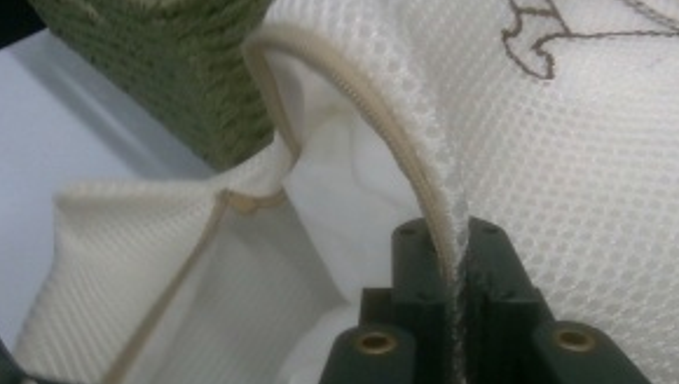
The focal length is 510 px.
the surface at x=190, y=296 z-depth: 25.1 cm.
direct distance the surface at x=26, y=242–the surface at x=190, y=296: 14.1 cm.
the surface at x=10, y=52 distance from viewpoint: 44.6 cm.
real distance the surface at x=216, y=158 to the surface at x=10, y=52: 24.6 cm.
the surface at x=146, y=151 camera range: 36.1 cm.
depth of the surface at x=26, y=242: 32.8 cm.
